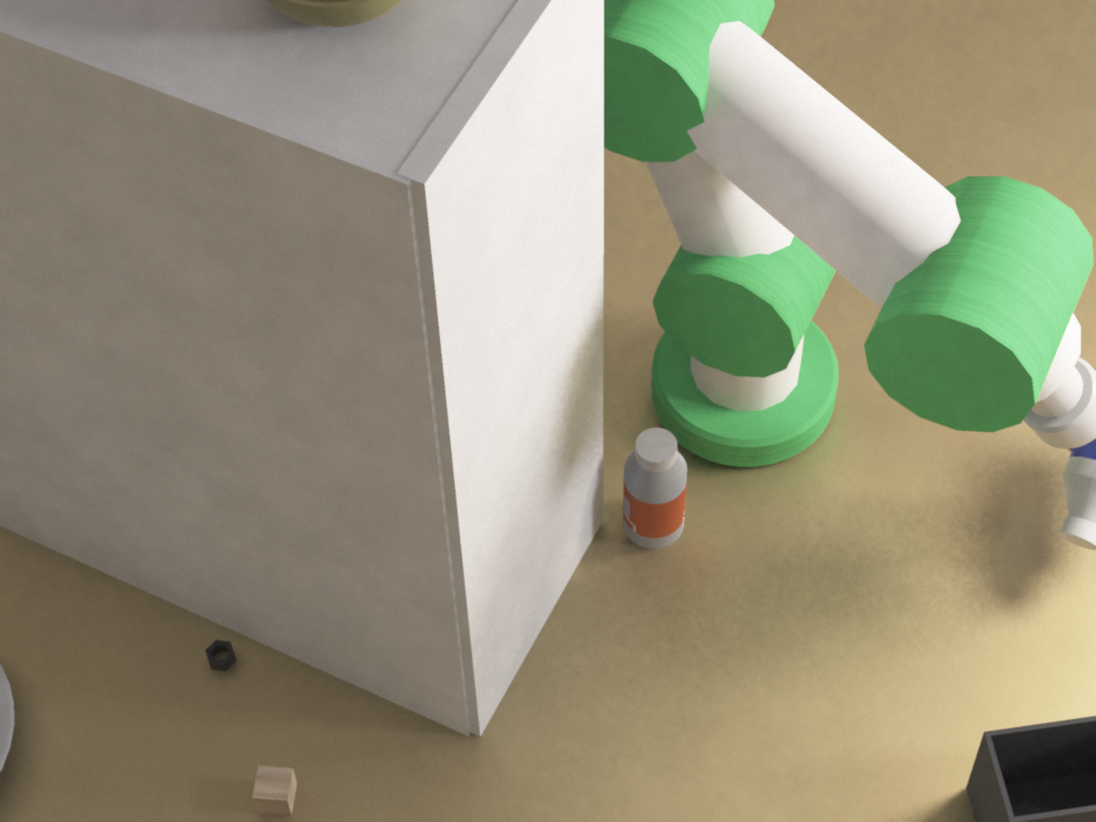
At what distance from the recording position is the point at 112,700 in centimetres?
158.2

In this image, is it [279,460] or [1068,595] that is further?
[1068,595]

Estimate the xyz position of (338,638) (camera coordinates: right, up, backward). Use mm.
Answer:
(-146, -159, -1535)

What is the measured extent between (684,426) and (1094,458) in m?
0.31

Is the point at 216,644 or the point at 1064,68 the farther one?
the point at 1064,68

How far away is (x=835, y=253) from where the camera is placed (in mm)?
1381

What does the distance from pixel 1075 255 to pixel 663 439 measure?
345 millimetres

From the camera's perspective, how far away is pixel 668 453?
1568 millimetres

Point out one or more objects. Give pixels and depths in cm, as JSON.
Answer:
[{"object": "block", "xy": [274, 790], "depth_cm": 151.3}, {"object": "bottle", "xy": [654, 490], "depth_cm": 158.3}]

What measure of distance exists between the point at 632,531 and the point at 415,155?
61.4cm

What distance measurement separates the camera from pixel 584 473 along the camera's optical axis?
1.56m

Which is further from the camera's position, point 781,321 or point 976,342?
point 781,321

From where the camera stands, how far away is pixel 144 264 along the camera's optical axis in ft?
4.10

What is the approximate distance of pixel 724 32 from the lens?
4.612 feet

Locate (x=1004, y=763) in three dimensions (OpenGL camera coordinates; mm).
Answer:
(311, -240, -1497)

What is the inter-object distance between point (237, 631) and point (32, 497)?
177mm

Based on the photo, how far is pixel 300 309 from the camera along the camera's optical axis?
47.53 inches

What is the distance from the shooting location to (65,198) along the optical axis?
1234 mm
